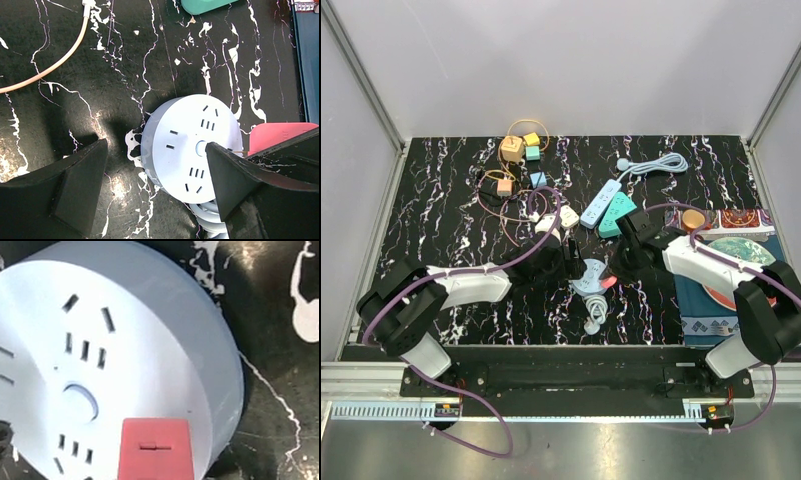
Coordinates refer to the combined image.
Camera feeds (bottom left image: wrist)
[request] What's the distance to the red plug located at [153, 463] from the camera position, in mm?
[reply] 102 millimeters
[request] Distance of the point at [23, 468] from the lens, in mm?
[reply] 268 millimeters
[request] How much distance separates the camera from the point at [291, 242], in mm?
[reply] 141 millimeters
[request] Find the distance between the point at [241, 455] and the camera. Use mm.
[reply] 190 millimeters
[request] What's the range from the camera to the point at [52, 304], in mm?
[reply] 153 millimeters
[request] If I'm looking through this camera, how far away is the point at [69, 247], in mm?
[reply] 156 millimeters
